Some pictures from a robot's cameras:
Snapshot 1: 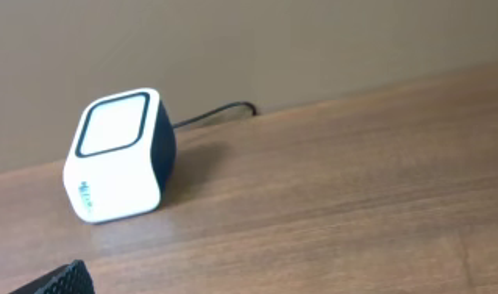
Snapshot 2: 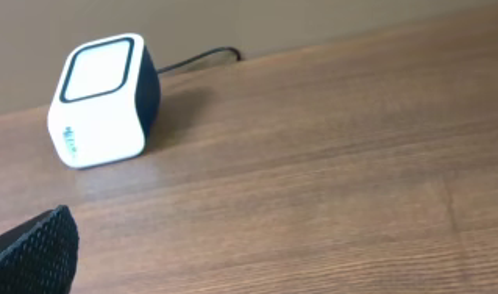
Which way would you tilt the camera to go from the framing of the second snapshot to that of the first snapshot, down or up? up
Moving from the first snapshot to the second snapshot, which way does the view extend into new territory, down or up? down
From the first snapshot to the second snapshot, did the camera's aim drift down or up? down
